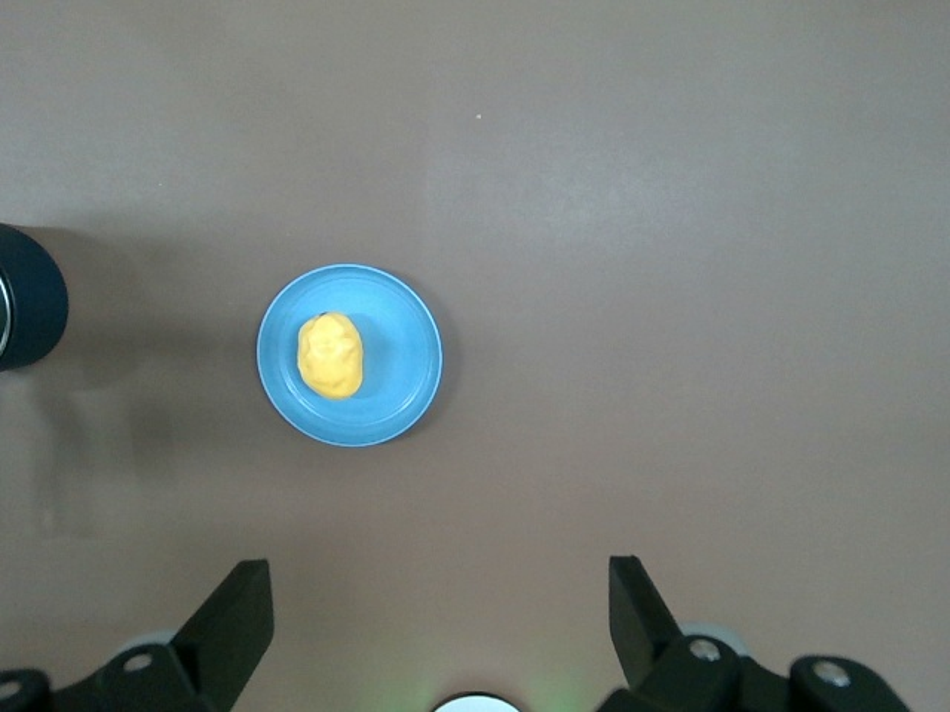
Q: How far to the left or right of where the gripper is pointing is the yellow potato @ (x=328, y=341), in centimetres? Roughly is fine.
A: left 14 centimetres
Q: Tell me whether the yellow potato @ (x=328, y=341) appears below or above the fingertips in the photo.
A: above
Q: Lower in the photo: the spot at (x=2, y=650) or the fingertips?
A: the spot at (x=2, y=650)
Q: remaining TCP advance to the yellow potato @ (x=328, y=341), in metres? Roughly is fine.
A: approximately 0.42 metres
